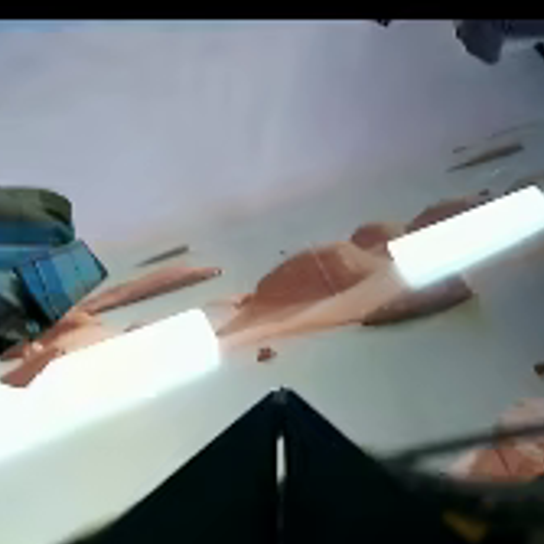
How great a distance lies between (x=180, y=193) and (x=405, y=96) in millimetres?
383

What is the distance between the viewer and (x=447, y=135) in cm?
106.2

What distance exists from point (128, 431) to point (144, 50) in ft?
1.610

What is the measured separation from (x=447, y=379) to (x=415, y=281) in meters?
0.123

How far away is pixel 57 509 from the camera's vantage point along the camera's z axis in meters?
0.618

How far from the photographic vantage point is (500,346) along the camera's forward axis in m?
0.884

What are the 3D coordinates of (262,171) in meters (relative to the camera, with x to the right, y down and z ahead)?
(-0.011, -0.118, 0.920)

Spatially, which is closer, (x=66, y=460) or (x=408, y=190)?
(x=66, y=460)

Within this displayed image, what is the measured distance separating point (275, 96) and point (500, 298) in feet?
1.219

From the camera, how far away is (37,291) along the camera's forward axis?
631 mm

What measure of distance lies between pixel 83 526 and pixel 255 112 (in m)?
0.547

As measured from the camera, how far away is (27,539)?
1.962 feet

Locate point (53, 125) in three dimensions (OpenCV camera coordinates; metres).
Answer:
(-0.235, -0.158, 0.846)

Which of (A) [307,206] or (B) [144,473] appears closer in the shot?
(B) [144,473]

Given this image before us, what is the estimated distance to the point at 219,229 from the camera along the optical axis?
0.852 metres

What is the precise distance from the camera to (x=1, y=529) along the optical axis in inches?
23.39

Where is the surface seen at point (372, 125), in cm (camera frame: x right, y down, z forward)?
(13.1, -19.0, 102.2)

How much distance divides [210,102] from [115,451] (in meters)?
0.463

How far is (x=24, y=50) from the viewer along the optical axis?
2.883 feet

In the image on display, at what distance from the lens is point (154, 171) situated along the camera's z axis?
0.867 metres

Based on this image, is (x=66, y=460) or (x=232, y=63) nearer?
(x=66, y=460)
